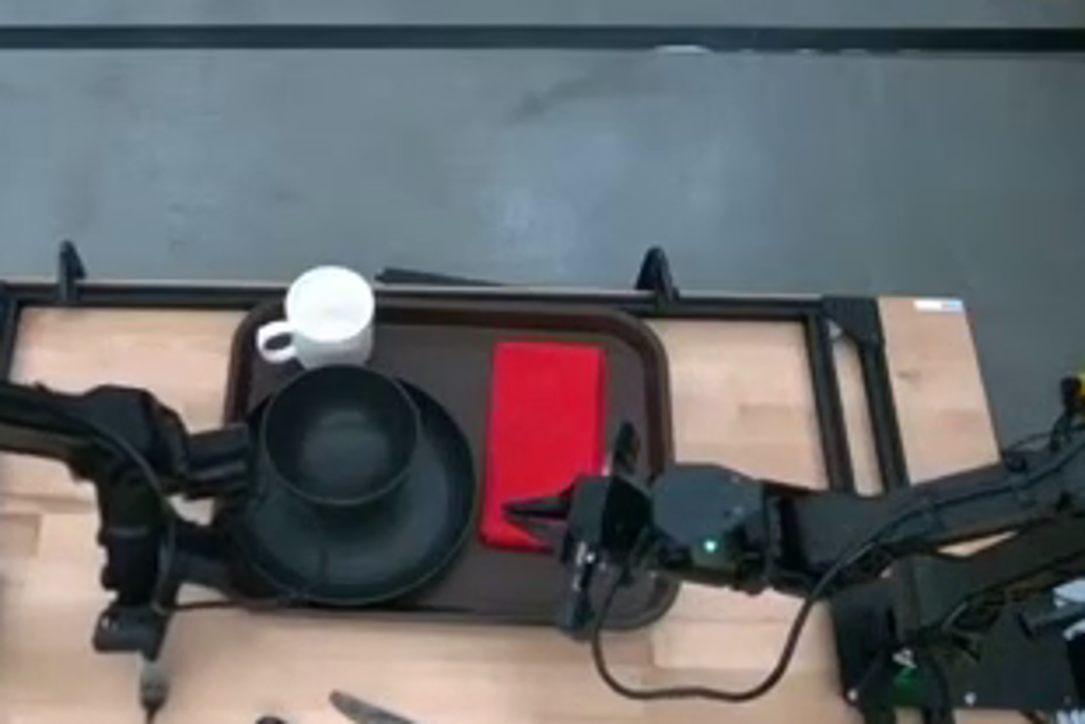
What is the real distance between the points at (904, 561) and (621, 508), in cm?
27.5
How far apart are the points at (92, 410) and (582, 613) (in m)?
0.405
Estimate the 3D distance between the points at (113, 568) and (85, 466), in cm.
14.5
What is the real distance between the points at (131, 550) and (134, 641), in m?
0.079
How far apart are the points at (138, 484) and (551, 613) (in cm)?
33.6
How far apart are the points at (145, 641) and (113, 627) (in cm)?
2.7
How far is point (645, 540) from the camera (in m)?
0.860
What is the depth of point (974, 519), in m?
0.738
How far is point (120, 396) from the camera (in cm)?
84.9
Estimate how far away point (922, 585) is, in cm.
90.8
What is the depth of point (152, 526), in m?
0.926
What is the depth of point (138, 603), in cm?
92.1
